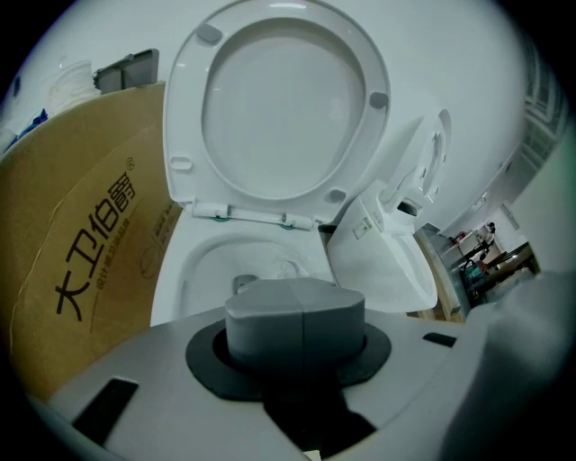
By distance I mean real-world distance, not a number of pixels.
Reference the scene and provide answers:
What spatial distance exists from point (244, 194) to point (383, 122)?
0.293 meters

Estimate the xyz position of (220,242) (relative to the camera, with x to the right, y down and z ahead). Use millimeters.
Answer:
(-151, 26, 290)

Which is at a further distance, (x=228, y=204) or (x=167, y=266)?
(x=228, y=204)

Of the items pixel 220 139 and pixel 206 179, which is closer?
pixel 220 139

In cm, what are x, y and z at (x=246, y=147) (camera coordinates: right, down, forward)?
(-6.7, -13.7, 19.5)

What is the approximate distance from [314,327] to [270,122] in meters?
0.246

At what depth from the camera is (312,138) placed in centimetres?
20.2

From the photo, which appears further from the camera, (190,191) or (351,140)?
(190,191)

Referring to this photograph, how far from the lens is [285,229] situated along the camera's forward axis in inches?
13.48

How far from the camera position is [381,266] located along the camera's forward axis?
49.5 centimetres

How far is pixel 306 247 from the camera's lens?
0.336m

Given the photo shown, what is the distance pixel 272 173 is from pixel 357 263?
589 millimetres

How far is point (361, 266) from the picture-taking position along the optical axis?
59.2cm

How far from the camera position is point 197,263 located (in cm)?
26.6

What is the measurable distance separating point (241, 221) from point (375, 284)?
61.0cm

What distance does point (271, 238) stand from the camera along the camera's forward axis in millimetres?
324

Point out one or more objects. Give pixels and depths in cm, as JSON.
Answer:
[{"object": "bowl", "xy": [211, 262], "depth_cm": 31.1}]

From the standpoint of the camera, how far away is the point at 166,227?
453 millimetres
